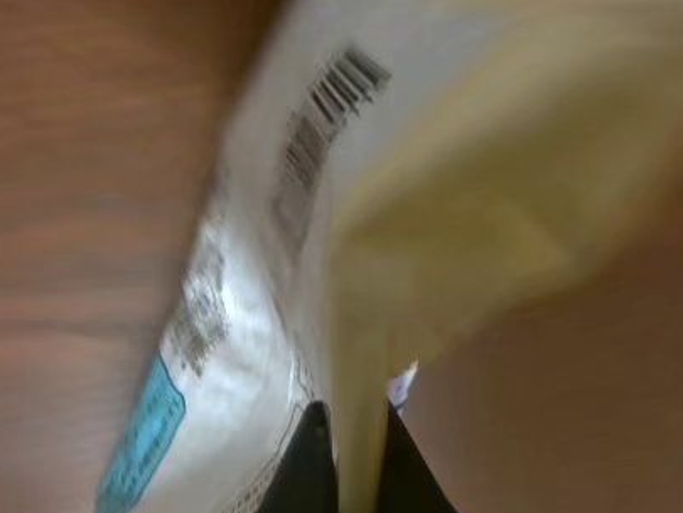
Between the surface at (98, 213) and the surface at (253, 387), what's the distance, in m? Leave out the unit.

0.083

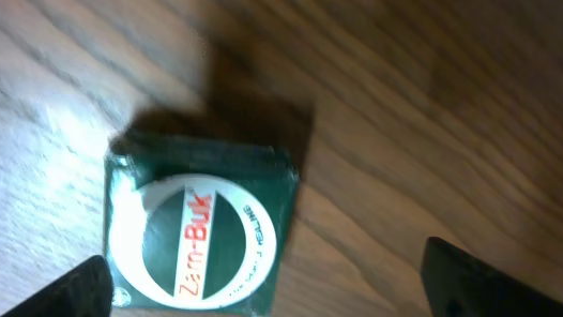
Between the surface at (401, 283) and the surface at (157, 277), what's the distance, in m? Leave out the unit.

0.119

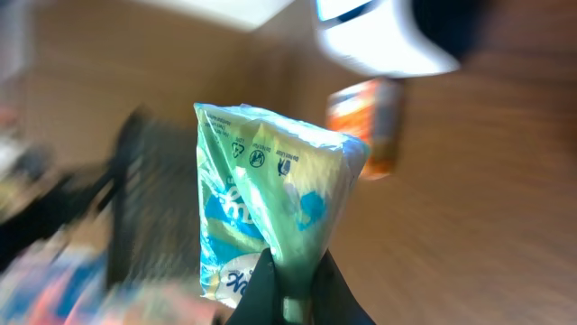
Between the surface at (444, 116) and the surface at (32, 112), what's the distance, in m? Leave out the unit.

1.078

